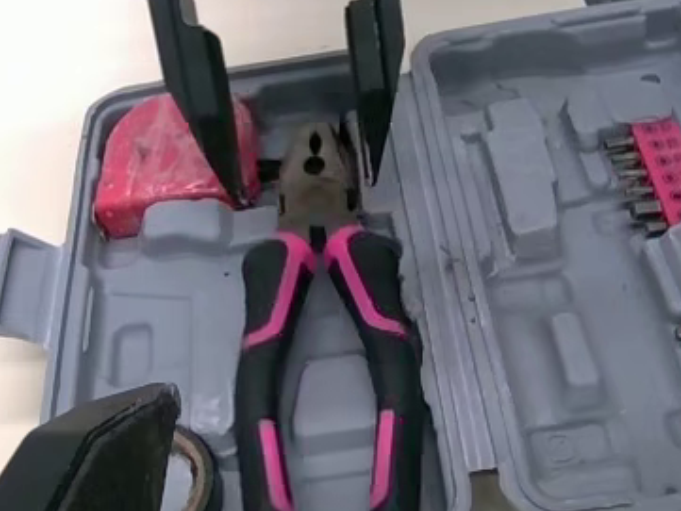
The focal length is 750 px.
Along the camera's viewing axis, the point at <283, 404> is 221mm out.
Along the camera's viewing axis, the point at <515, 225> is 235mm out.
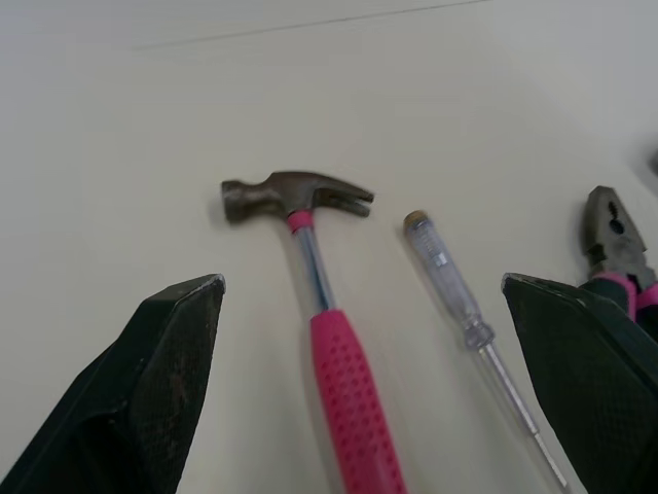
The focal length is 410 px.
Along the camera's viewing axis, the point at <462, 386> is 167mm out.
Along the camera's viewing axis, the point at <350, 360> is 153mm out.
